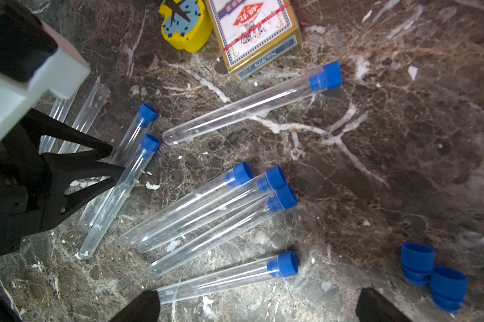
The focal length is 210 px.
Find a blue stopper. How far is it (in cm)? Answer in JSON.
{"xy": [283, 265], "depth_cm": 14.6}
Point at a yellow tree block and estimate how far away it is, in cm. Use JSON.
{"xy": [186, 28], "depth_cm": 18.6}
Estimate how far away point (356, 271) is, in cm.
14.2
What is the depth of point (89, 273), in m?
0.24
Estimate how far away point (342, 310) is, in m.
0.14
